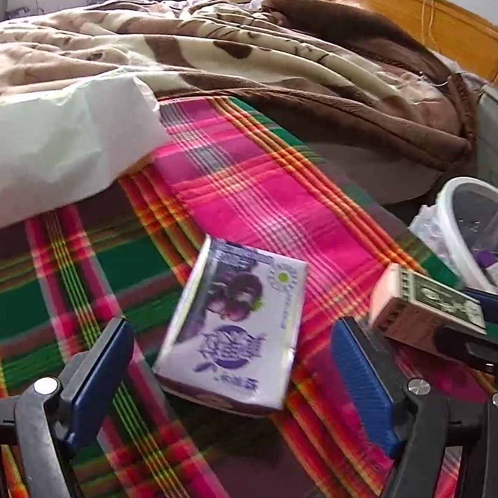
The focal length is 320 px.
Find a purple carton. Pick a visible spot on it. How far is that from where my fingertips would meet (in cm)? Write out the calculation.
Where the fingertips would meet: pixel (230, 322), depth ≈ 13.1 cm
Purple carton: pixel (236, 321), depth ≈ 12.5 cm
Forward = object depth - fingertip depth = 12.5 - 13.1 = -0.6 cm
Right of the fingertips ≈ 0.2 cm
Down from the fingertips ≈ -0.2 cm
Straight-line distance = sqrt(forward^2 + right^2 + down^2) = sqrt((-0.6)^2 + 0.2^2 + (-0.2)^2) = 0.7 cm
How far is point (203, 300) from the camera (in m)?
0.129
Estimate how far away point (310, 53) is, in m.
0.625
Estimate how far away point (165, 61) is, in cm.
57.2
